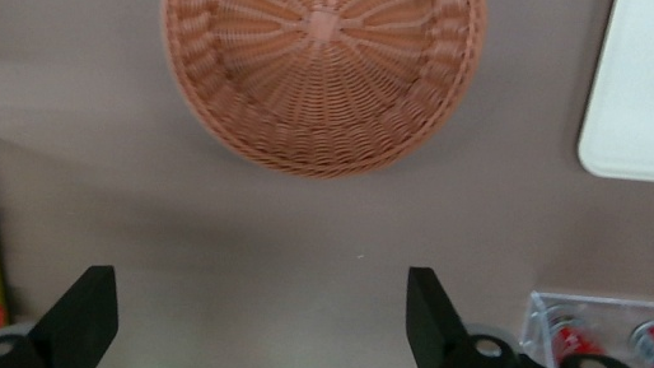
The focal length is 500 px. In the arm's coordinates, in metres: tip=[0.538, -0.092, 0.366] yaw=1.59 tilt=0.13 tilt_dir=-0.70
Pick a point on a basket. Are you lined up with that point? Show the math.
Basket: pixel (326, 0)
Spot straight below the gripper: (318, 76)
Offset right in the image ≈ 0.007 m
Offset up in the image ≈ 0.076 m
Image right, in the arm's axes = (cos(yaw), sin(yaw)) = (cos(1.59), sin(1.59)) = (-0.019, 1.000)
Image up, in the arm's axes = (-sin(yaw), cos(yaw)) = (-1.000, -0.019)
Move = offset right × image right + offset up × image up = 0.007 × (-0.019, 1.000) + 0.076 × (-1.000, -0.019) = (-0.076, 0.006) m
New position = tip + move = (0.538, -0.092) + (-0.076, 0.006) = (0.462, -0.086) m
Distance to move = √((-0.076)² + 0.006²) = 0.076 m
Lined up (within 0.02 m)? 0.076 ≥ 0.02, so no
